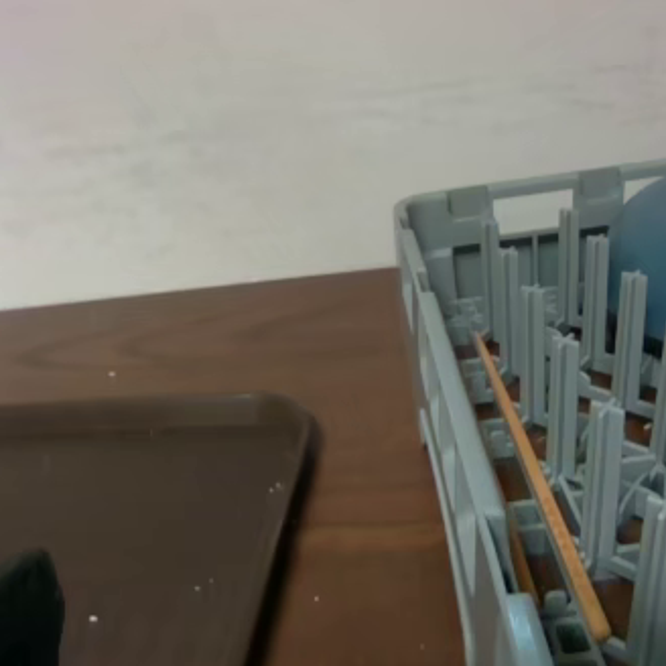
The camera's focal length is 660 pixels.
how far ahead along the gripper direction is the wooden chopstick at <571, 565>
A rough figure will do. 14 cm along the approach axis.
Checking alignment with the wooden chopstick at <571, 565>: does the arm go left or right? For the wooden chopstick at <571, 565>, it's right.
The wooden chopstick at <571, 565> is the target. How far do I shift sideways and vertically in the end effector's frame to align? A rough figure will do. You'd move 8 cm right and 12 cm down.
